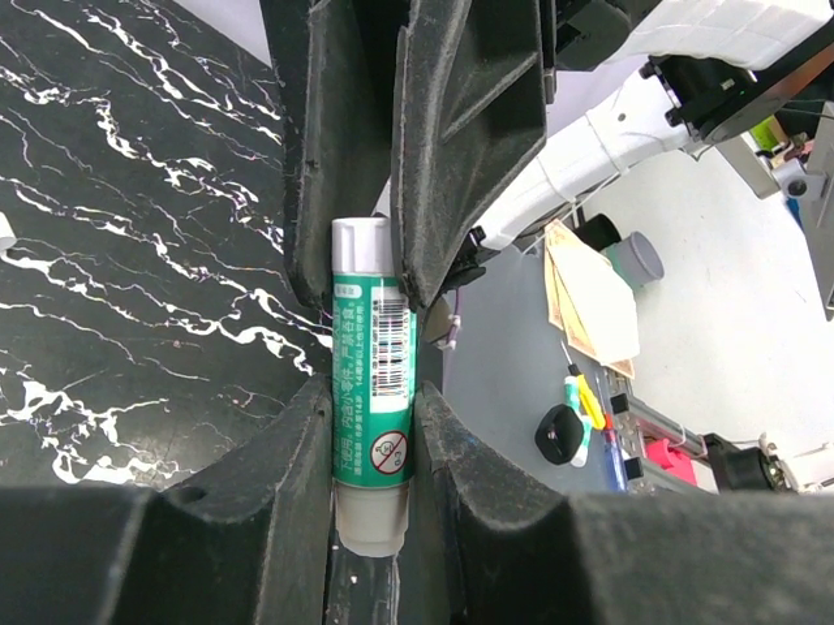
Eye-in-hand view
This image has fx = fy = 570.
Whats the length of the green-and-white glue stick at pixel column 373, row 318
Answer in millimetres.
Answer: 79 mm.
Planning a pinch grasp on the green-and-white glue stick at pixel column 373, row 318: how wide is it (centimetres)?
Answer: 1.8 cm.
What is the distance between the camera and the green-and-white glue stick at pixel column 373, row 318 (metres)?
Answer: 0.121 m.
